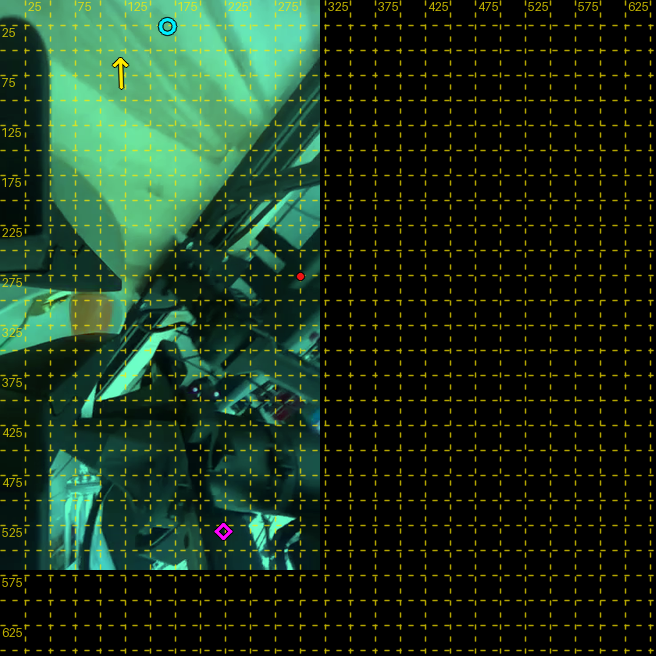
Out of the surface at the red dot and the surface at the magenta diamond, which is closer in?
The surface at the magenta diamond
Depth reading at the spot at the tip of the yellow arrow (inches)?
8.1 inches
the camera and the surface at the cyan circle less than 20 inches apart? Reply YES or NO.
YES
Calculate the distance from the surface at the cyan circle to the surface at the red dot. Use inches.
25.5 inches
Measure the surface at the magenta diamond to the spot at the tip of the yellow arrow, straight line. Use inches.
11.7 inches
